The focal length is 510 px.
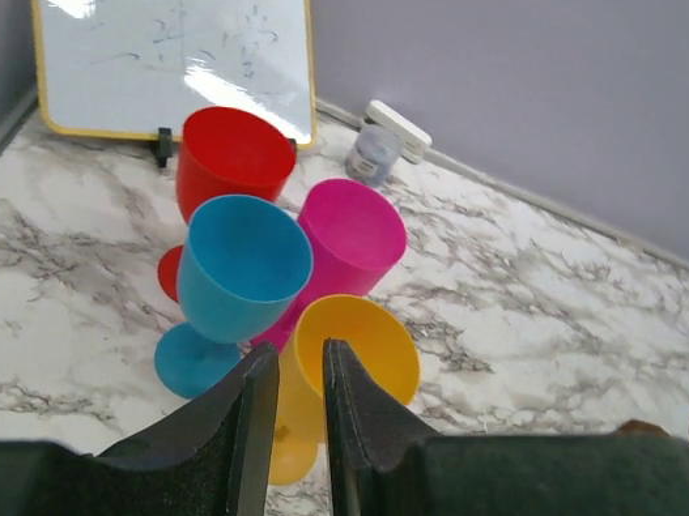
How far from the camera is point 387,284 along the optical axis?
1.914ft

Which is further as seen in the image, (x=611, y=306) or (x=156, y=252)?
(x=611, y=306)

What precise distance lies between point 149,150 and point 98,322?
217mm

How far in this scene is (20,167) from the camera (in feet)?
1.561

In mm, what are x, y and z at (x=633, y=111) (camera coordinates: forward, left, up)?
(729, -399, 202)

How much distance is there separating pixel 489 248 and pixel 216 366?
0.420 m

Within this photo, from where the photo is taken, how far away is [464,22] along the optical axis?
25.90 inches

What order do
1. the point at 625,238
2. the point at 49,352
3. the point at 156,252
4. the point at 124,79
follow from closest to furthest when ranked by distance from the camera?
the point at 49,352, the point at 156,252, the point at 124,79, the point at 625,238

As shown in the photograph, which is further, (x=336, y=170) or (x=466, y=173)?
(x=466, y=173)

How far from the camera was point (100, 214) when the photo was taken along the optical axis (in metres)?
0.482

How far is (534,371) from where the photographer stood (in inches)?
23.55

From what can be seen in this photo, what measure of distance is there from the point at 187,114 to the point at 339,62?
0.832 ft

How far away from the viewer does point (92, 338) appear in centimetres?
40.9

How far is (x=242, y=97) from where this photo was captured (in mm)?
586

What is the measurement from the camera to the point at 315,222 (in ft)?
1.337

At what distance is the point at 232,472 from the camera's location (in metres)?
0.074

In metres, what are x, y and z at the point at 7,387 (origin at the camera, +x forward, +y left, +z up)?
(0.361, 0.249, -0.095)

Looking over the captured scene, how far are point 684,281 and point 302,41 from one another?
0.731m

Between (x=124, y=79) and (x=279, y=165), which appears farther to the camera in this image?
(x=124, y=79)

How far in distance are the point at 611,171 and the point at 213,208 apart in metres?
0.692

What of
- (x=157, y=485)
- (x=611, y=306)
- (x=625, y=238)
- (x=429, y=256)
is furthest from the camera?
(x=625, y=238)

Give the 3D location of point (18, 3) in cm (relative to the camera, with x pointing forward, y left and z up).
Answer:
(51.6, 32.9, 25.8)

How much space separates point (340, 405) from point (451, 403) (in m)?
0.458
